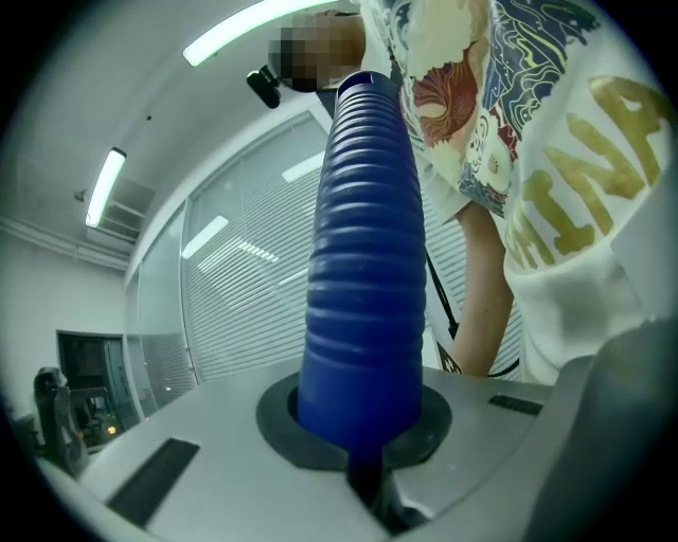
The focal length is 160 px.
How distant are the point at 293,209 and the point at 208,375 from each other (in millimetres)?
1017

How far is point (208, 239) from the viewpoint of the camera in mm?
817

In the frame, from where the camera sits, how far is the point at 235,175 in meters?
0.879

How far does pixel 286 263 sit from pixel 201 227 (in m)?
0.811

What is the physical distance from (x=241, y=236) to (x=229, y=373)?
697 mm

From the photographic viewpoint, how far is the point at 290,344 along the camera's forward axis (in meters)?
0.577

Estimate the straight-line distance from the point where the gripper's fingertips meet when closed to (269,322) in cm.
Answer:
61.1

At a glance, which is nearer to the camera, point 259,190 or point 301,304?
point 301,304

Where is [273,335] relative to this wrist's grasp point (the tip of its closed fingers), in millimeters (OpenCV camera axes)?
(-287, 199, 490)

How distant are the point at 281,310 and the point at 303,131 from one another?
41.78 inches

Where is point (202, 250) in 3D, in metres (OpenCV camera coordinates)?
(-0.875, -0.145, 0.814)

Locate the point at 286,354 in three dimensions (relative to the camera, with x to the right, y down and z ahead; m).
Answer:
(-0.219, 0.319, 0.573)

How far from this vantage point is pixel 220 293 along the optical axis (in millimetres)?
707

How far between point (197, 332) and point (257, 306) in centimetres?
52.2

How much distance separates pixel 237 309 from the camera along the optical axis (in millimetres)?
664

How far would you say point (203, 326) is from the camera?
704mm

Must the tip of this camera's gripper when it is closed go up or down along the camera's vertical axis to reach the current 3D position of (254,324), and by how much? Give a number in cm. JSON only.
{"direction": "down", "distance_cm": 17.0}

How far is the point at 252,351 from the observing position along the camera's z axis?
1.993 feet

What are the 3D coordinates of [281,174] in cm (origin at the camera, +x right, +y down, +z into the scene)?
(-33.2, -54.2, 76.0)

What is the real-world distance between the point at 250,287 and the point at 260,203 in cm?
44.2

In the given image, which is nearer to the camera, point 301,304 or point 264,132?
point 301,304

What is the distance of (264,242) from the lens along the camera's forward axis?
0.694 meters

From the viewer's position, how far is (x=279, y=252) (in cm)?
66.5

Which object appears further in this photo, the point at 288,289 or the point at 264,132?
the point at 264,132
